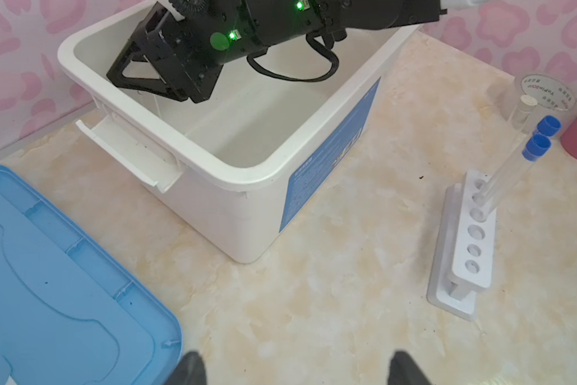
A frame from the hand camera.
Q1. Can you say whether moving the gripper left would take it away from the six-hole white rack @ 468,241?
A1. Yep.

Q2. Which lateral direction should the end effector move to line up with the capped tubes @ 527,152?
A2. Right.

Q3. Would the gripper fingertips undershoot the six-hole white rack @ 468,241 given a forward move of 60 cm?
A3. Nope.

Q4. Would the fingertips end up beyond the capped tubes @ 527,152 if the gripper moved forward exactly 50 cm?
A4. Yep.

